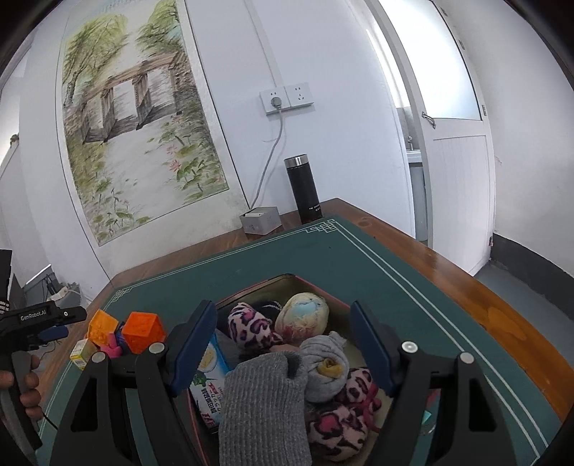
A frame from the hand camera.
depth at the counter at (466, 286):
230 millimeters
the red-sided tin at (287, 281) vs the blue snack packet at (211, 376) depth delta:
138 millimeters
depth difference (the pastel yellow-blue ball at (304, 317) farther than point (199, 320)):
125 millimeters
distance from camera to the pink leopard-print sock at (250, 326):
196 millimeters
point (219, 261) z-depth:
558 millimeters
point (227, 210) distance from viewpoint:
757 millimeters
